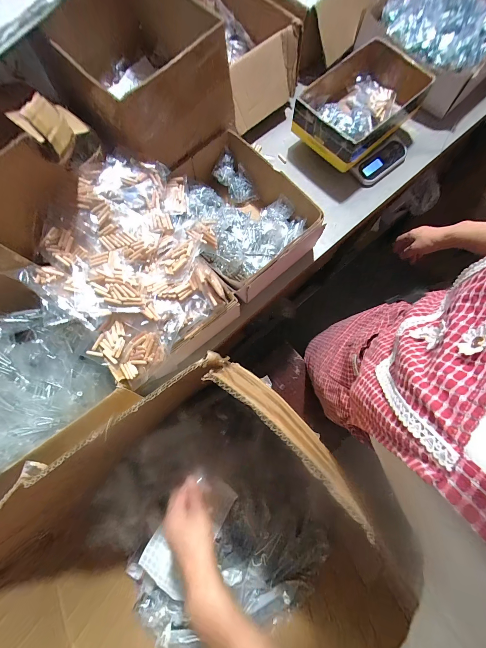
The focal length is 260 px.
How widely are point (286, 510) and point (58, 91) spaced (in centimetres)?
106.4

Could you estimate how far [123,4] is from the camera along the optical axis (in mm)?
538

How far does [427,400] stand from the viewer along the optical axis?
0.207 m

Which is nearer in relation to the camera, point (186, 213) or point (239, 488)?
point (186, 213)

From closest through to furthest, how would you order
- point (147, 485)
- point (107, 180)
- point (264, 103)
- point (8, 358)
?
point (8, 358), point (107, 180), point (147, 485), point (264, 103)

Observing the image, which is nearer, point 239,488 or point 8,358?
point 8,358

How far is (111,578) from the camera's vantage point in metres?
0.529

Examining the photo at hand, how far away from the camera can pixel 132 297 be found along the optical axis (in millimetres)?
403

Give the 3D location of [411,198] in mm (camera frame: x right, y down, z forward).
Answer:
(686, -512, 1052)

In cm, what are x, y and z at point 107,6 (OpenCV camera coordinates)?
(-29.5, -68.8, 55.9)

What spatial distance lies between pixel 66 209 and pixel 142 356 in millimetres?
267

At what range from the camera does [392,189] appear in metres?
0.605

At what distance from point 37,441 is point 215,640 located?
350 mm

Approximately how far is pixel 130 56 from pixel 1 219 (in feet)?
1.894

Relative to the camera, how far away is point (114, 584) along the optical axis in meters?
0.525

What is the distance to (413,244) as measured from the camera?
0.609 meters

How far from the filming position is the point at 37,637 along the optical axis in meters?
0.383

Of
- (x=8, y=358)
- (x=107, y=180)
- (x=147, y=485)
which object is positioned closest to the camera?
(x=8, y=358)

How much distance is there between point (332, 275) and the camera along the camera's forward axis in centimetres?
120.3

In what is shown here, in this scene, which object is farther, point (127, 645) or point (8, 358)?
point (127, 645)

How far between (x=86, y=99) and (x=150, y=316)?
386 millimetres

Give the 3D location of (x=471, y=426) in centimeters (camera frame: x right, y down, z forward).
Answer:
(15.6, 7.0, 17.5)

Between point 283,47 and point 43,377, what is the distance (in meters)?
0.870
